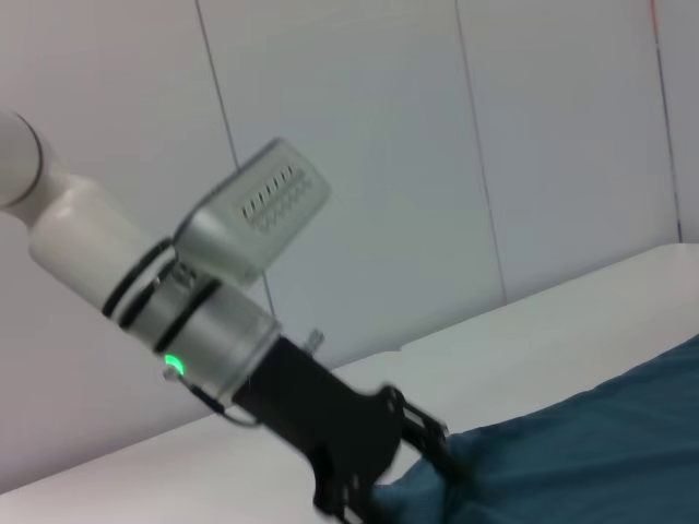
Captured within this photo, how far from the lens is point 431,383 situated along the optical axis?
2.664 feet

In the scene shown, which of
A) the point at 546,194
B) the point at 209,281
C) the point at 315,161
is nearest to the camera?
the point at 209,281

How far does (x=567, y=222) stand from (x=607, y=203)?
0.091 meters

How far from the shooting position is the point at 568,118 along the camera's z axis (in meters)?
1.096

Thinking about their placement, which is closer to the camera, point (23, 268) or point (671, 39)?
point (23, 268)

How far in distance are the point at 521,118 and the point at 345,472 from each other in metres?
0.794

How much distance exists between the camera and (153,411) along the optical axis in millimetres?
865

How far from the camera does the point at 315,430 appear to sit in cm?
40.8

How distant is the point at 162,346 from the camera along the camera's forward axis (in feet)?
1.329

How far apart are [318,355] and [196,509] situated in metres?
0.354

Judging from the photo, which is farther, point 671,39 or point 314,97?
point 671,39

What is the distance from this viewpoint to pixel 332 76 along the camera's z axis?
0.913 m

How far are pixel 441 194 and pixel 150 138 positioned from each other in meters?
0.434

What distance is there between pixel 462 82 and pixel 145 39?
45.8 cm

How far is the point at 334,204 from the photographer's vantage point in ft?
3.083

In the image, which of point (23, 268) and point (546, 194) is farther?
point (546, 194)

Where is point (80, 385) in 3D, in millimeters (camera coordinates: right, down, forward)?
(-340, 150, 824)

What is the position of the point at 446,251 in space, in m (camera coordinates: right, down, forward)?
(0.141, -0.020, 1.032)

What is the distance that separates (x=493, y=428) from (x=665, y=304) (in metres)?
0.433

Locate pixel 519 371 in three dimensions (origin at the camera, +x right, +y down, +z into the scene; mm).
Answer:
(195, 128, 792)

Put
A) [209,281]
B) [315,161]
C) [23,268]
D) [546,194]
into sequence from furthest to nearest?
[546,194] > [315,161] > [23,268] > [209,281]

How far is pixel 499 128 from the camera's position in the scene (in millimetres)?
1042

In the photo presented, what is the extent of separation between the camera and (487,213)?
3.464 feet
